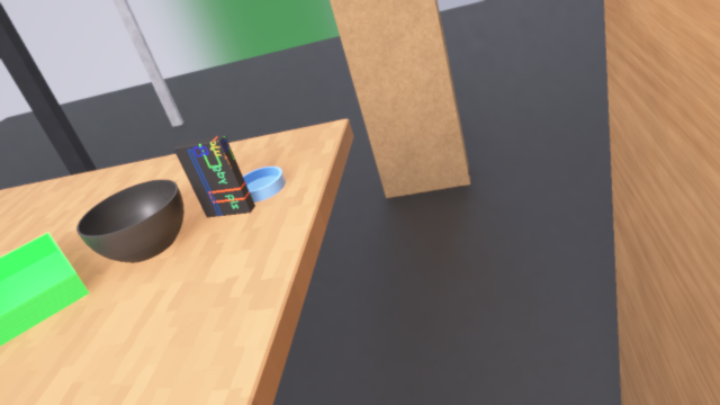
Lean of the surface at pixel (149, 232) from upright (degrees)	9
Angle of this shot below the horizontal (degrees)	29
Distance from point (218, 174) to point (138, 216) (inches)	4.6
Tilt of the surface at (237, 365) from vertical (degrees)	90
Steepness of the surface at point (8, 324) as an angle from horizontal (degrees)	90
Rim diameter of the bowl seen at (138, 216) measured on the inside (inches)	3.9
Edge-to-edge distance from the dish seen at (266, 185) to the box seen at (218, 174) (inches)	0.4
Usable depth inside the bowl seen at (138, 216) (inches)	1.6
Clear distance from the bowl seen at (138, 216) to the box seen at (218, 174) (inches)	0.5
